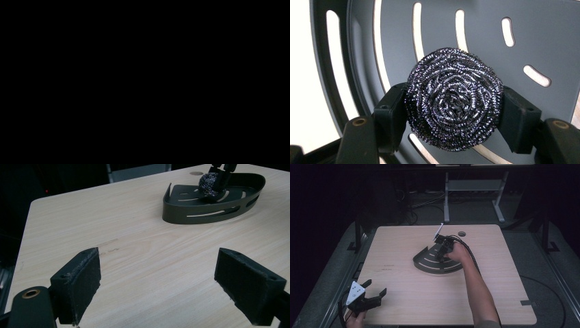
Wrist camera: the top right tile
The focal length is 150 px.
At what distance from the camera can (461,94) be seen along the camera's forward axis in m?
0.066

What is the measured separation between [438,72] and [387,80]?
90 millimetres

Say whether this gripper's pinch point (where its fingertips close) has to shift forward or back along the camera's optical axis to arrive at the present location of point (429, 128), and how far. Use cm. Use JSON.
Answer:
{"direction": "back", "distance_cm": 4.0}

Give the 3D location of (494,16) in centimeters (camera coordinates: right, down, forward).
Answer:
(5.4, -5.9, 13.2)

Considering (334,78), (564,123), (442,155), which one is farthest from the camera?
(442,155)

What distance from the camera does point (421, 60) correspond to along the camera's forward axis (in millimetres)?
77

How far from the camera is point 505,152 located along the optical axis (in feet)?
0.441

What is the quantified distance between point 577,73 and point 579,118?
0.038 metres

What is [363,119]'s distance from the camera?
0.067m

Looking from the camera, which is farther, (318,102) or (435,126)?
(318,102)

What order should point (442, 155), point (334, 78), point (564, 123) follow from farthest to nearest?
1. point (442, 155)
2. point (334, 78)
3. point (564, 123)

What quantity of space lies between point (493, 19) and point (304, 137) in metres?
0.229

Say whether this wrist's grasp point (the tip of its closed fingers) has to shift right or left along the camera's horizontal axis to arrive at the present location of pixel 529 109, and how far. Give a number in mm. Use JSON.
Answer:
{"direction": "right", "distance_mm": 33}

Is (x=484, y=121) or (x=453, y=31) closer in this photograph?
(x=484, y=121)

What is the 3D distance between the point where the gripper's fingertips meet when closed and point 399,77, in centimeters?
5.5

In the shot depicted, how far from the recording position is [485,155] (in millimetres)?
137

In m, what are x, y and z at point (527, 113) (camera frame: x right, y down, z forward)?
(0.040, 0.013, 0.063)

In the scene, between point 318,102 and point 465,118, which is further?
point 318,102

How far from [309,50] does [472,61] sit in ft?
0.580

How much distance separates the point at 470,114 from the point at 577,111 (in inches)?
4.81

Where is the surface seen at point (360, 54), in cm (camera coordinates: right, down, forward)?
(-7.4, -2.7, 14.8)

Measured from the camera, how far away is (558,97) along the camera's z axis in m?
0.128

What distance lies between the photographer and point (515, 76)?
132 millimetres

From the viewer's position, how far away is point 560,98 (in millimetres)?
127

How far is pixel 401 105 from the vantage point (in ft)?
0.258

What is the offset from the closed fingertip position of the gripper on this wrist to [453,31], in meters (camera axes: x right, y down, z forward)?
(0.009, -0.053, 0.025)

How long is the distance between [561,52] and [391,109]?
0.146 m
